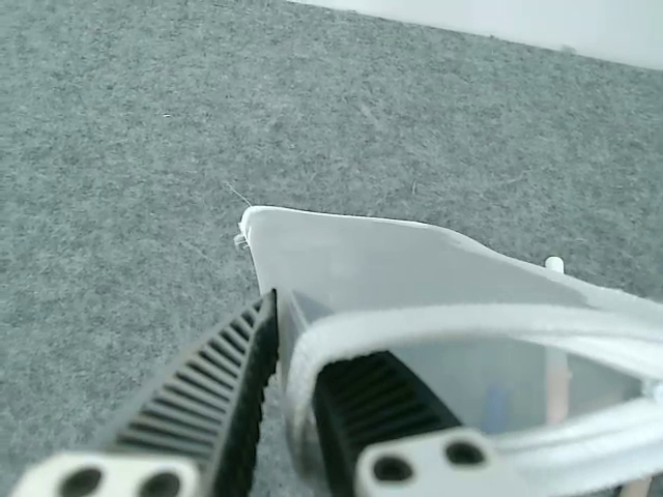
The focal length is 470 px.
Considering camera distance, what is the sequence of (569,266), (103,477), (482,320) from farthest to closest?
(569,266)
(482,320)
(103,477)

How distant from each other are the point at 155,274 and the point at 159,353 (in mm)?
58

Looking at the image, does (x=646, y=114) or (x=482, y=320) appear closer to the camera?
(x=482, y=320)

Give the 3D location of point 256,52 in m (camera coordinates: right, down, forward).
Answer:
(-0.075, -0.198, 0.461)

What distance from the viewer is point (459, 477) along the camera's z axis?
72 millimetres

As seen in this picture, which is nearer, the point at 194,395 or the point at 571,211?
the point at 194,395

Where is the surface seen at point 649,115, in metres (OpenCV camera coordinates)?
(0.324, -0.141, 0.479)

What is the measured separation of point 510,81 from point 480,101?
2.03 inches

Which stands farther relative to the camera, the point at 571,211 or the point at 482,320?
the point at 571,211

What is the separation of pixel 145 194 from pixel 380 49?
0.284 m

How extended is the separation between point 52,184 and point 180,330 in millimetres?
162

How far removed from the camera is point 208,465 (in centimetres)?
7.8

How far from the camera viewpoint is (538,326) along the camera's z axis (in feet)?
0.378

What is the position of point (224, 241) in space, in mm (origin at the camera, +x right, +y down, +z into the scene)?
(-81, -9, 350)

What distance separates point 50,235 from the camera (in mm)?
337

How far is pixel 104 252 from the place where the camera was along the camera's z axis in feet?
1.100

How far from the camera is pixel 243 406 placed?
3.83 inches

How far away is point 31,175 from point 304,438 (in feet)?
1.158

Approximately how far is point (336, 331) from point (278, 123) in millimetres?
342

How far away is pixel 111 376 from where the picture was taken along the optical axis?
293 millimetres

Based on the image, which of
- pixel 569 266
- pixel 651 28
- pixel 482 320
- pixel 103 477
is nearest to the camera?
pixel 103 477

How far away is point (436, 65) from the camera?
483 millimetres

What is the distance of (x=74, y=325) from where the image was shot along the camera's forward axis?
30.6cm
